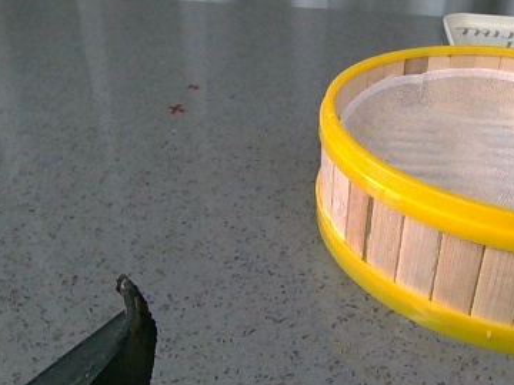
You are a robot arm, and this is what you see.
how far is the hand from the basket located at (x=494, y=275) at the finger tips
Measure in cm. The fingertips are 13.3 centimetres from the basket located at (x=494, y=275).
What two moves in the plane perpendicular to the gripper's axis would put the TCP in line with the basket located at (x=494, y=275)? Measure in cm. To line the gripper up with the basket located at (x=494, y=275) in its own frame, it should move 5.3 centimetres right and 6.7 centimetres down.
